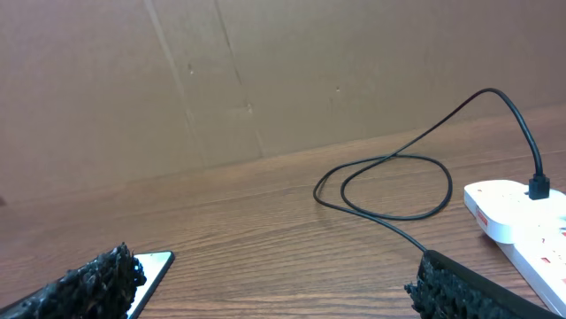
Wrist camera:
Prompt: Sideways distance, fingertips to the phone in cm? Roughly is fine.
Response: left 18

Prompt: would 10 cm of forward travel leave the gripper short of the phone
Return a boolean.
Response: True

